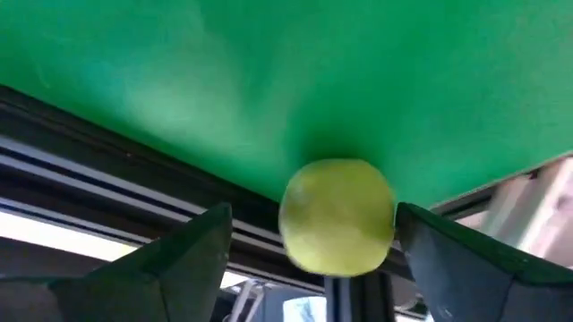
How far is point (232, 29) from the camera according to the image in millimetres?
77

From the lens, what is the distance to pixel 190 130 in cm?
10.6

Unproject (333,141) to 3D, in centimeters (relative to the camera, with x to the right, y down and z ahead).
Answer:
(1.7, -0.8, 11.0)

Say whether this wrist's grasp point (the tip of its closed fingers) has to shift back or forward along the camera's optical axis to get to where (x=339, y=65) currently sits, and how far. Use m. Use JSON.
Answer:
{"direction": "back", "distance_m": 0.024}

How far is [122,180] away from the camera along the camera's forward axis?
10.6 centimetres

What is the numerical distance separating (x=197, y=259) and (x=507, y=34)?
10.2 cm

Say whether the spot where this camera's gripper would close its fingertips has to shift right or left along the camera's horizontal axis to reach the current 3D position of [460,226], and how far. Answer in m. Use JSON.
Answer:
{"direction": "right", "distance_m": 0.039}

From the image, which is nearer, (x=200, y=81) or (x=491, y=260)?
(x=491, y=260)

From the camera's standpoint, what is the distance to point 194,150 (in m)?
0.12

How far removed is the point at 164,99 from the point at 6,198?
73 millimetres

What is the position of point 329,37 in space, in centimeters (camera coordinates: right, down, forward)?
(1.1, -3.4, 7.8)

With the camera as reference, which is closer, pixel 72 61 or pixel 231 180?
pixel 72 61

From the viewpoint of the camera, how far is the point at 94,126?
4.12 inches

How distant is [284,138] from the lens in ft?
0.36

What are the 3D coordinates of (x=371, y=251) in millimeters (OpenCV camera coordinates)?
(28, 30, 99)

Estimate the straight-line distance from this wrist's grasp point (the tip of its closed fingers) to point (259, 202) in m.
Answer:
0.04

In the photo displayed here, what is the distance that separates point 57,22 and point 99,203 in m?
0.07

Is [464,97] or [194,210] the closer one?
[464,97]

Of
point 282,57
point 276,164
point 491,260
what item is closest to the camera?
point 491,260

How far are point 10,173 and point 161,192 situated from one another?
2.24 inches

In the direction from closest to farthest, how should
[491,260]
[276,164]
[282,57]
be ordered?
[491,260] → [282,57] → [276,164]

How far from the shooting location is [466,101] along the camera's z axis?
0.310 feet

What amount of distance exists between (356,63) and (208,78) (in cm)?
4.5

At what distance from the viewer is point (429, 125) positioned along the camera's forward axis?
0.339ft

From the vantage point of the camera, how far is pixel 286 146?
4.44 inches

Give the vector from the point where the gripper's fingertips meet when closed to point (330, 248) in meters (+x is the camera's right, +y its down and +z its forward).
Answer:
(0.004, 0.010, -0.011)

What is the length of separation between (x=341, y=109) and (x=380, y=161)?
1.33 inches
